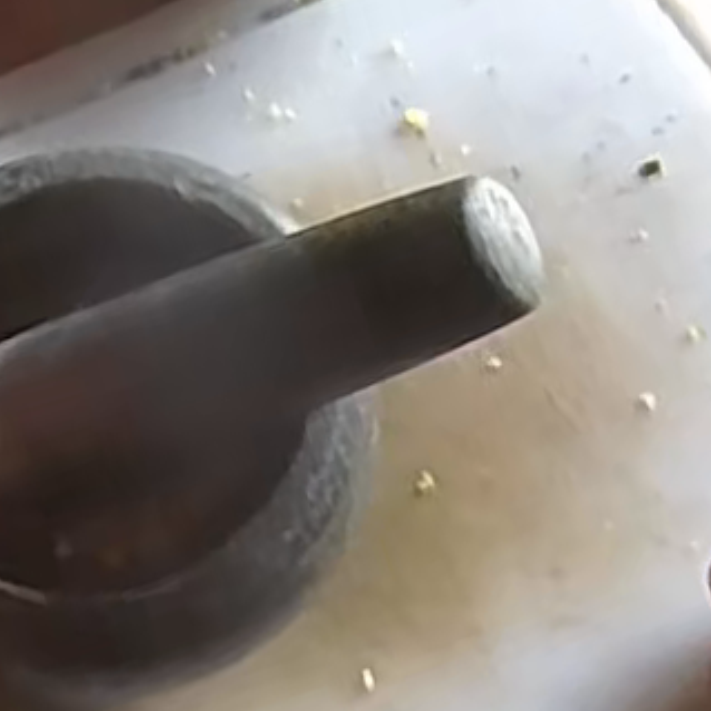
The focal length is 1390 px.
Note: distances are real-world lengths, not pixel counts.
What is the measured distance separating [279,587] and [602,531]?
0.487ft

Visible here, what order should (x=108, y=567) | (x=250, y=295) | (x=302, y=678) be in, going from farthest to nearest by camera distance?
(x=302, y=678)
(x=108, y=567)
(x=250, y=295)

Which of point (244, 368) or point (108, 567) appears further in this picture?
point (108, 567)

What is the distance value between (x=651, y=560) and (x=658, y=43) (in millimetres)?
196

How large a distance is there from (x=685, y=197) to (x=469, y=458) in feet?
0.42

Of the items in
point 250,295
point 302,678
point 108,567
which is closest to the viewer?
point 250,295

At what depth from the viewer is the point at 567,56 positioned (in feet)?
1.73

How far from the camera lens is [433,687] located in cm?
45.1

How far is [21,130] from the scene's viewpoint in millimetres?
509

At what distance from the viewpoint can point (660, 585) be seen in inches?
18.31

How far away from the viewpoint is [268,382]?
1.142ft

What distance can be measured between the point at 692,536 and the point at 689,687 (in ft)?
0.15

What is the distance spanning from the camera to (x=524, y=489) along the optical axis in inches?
18.63

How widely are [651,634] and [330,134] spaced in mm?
203

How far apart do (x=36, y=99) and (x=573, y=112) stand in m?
0.20

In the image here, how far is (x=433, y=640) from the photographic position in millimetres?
455

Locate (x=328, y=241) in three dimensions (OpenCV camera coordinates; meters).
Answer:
(-0.006, -0.027, 0.325)

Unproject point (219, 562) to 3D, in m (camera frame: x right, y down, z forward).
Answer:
(-0.034, 0.051, 0.354)

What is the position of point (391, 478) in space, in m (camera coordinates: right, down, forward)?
(0.011, 0.040, 0.470)

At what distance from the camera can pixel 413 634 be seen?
0.46 meters

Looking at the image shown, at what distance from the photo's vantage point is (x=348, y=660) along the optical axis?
45.0cm
